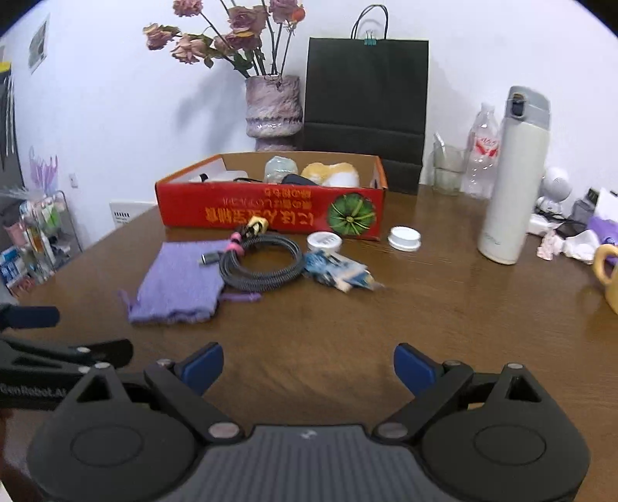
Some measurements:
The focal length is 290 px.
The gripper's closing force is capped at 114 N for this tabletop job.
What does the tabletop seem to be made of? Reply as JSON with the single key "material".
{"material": "wood"}
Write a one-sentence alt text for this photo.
A gripper reaches over a brown table holding a red box, a folded purple cloth, a coiled cable and a white flask.
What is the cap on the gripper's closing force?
114 N
Which sits in front relative to the camera, the white thermos at pixel (510, 178) or the red cardboard box at pixel (240, 211)?
The white thermos
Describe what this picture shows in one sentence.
A cluttered brown table against a white wall holds an open red box, a vase of flowers, a black bag and other small items, with black gripper jaws in the foreground.
Which object lies further away from the lens, the black paper bag at pixel (365, 100) or the blue packet at pixel (340, 272)?
The black paper bag
